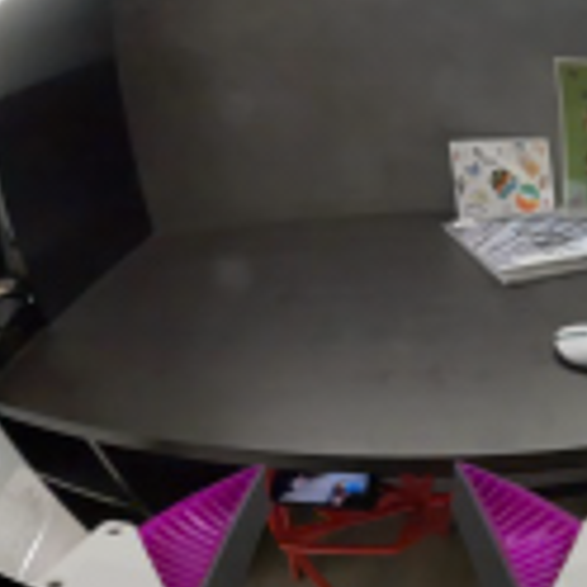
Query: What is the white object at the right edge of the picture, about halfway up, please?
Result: A computer mouse.
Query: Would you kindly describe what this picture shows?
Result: A dark desk against a grey wall, with a white mouse, a stack of papers and a colourfully patterned card on its right side, seen above a gripper with magenta fingers.
Query: Distance to the dark table at (248, 329) exceeds distance to the spot at (357, 362) by how much in inches? Leave out the unit.
Result: 3.9
Query: How far is the spot at (257, 286) from where the picture was taken in inches? Leave out the unit.
Result: 24.7
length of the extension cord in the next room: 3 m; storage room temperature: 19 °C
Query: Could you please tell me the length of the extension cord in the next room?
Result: 3 m
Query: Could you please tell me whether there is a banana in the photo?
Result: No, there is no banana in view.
